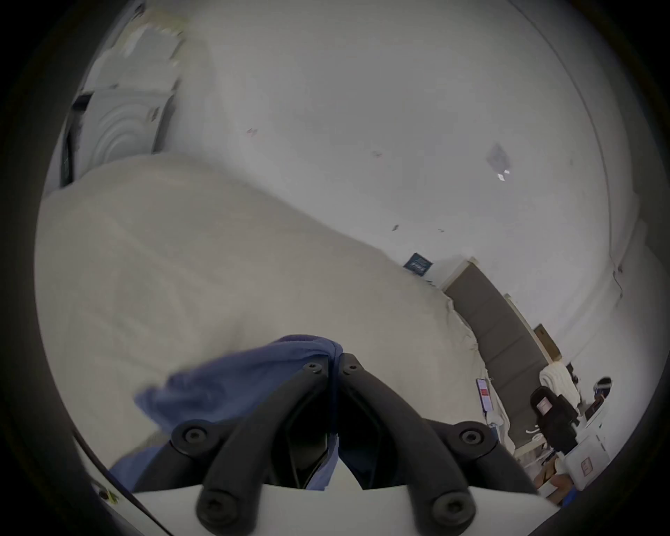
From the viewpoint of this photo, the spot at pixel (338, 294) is 62.2 centimeters away.
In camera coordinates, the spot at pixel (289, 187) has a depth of 99.3 centimeters.
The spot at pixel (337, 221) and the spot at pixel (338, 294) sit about 59.5 centimeters from each other.
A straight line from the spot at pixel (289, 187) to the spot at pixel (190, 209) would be 58.6 centimeters long.
